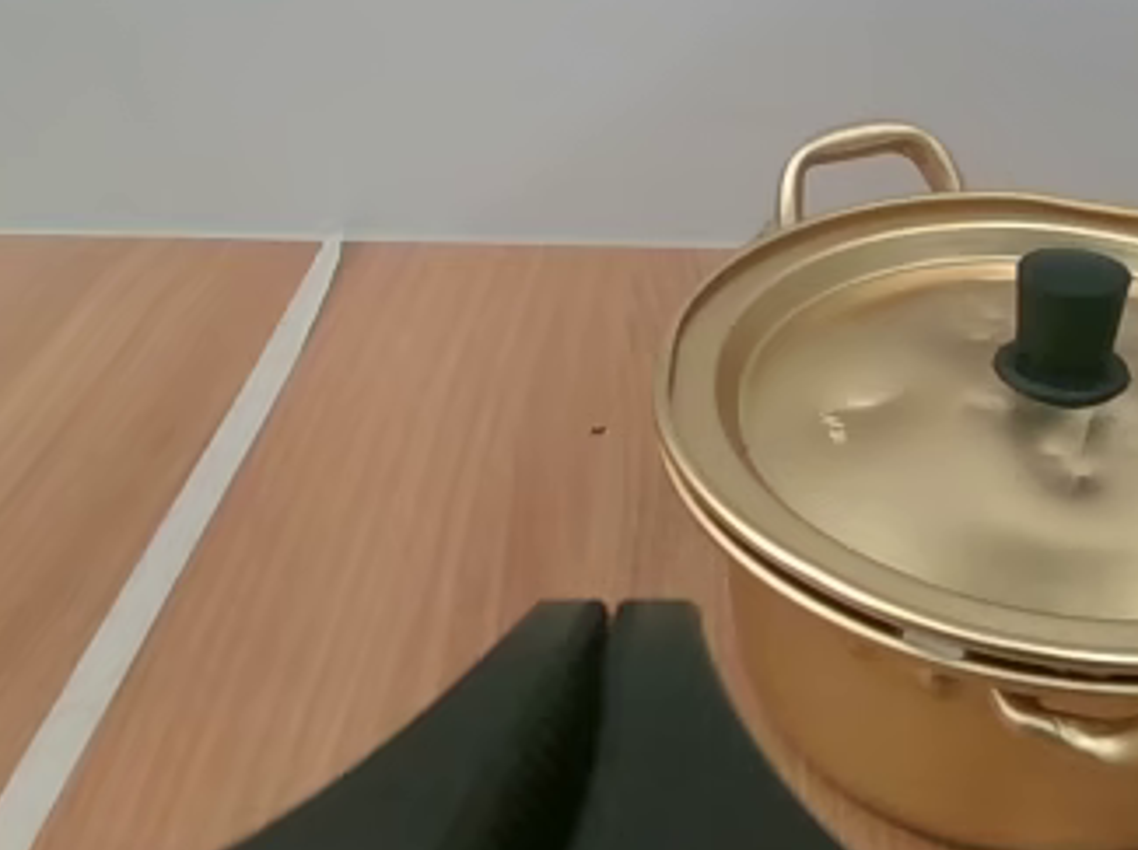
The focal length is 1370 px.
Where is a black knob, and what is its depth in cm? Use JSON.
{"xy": [1069, 330], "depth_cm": 27.0}
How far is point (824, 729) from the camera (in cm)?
27.0
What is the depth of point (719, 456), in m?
0.265
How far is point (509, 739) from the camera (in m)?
0.093
